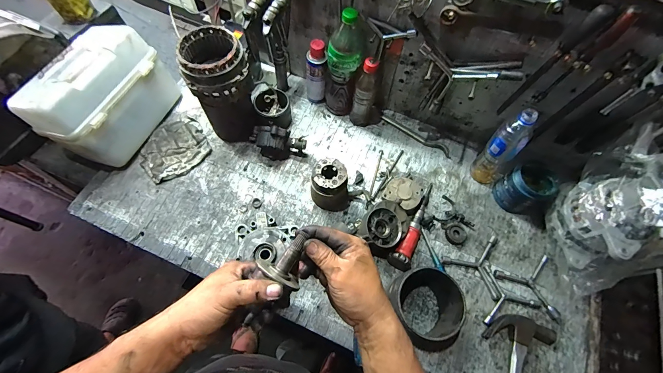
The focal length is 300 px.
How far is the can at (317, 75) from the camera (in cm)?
74.8
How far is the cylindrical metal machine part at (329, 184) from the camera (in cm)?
65.6
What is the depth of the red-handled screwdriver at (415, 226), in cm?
67.5
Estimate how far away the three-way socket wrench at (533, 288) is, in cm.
63.4
